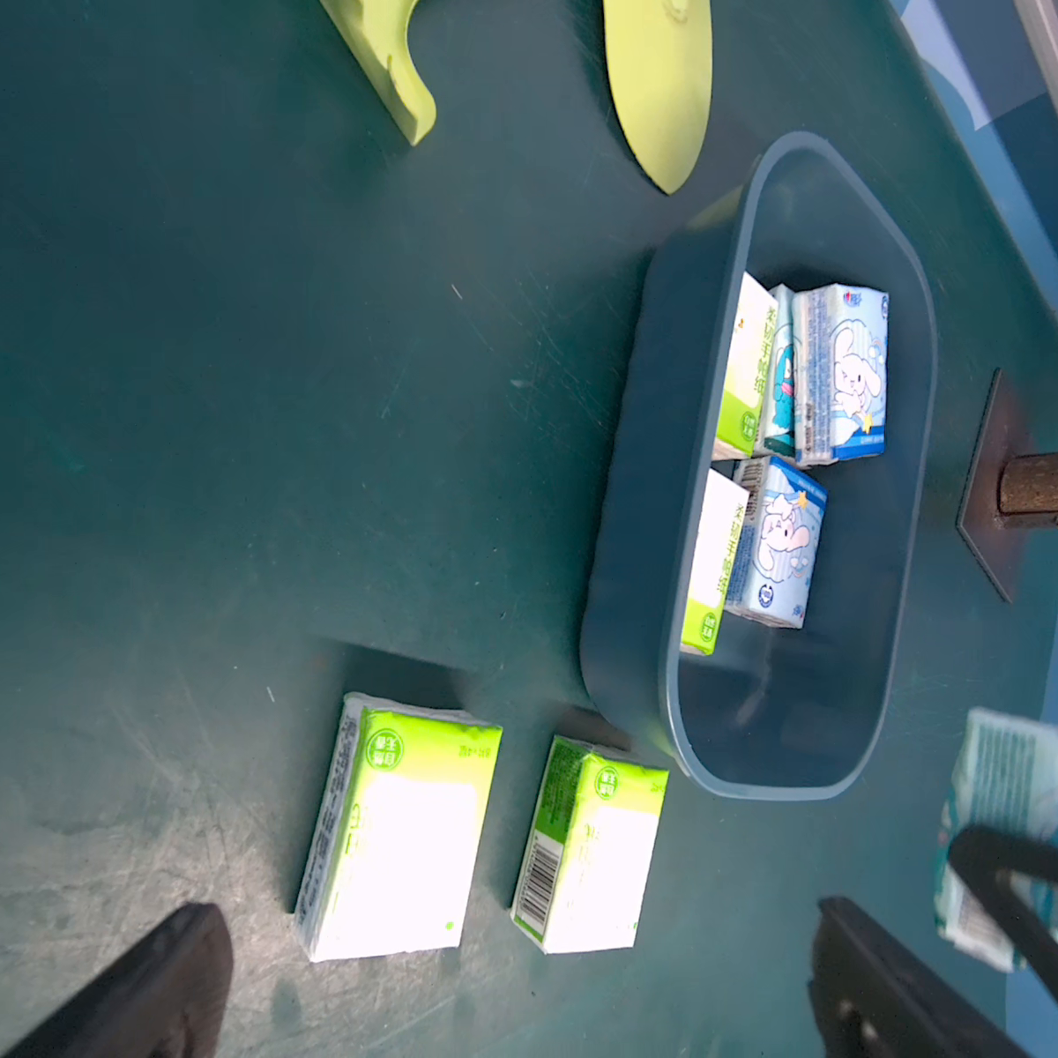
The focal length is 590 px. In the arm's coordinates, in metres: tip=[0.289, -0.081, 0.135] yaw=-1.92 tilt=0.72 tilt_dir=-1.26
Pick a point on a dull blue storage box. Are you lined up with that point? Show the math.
Dull blue storage box: pixel (763, 718)
Going straight down, the gripper lands at: (312, 712)
Error right in the picture ≈ 0.223 m
Error up in the picture ≈ -0.036 m
Picture right, in the arm's axes = (cos(yaw), sin(yaw)) = (cos(-1.92), sin(-1.92)) = (-0.342, -0.940)
Picture up, in the arm's axes = (-sin(yaw), cos(yaw)) = (0.940, -0.342)
Move = error right × picture right + error up × picture up = 0.223 × (-0.342, -0.940) + (-0.036) × (0.940, -0.342) = (-0.110, -0.197) m
Goal = tip + move = (0.289, -0.081) + (-0.110, -0.197) = (0.179, -0.278) m
Length of the move = √((-0.110)² + (-0.197)²) = 0.226 m
Lined up (within 0.02 m)? 0.226 ≥ 0.02, so no
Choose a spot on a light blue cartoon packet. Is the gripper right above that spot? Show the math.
Light blue cartoon packet: pixel (787, 497)
Going straight down, the gripper lands at: (312, 712)
Error right in the picture ≈ 0.220 m
Error up in the picture ≈ 0.069 m
Picture right, in the arm's axes = (cos(yaw), sin(yaw)) = (cos(-1.92), sin(-1.92)) = (-0.342, -0.940)
Picture up, in the arm's axes = (-sin(yaw), cos(yaw)) = (0.940, -0.342)
Move = error right × picture right + error up × picture up = 0.220 × (-0.342, -0.940) + 0.069 × (0.940, -0.342) = (-0.010, -0.230) m
Goal = tip + move = (0.289, -0.081) + (-0.010, -0.230) = (0.279, -0.311) m
Length of the move = √((-0.010)² + (-0.230)²) = 0.230 m
Lined up (within 0.02 m)? 0.230 ≥ 0.02, so no
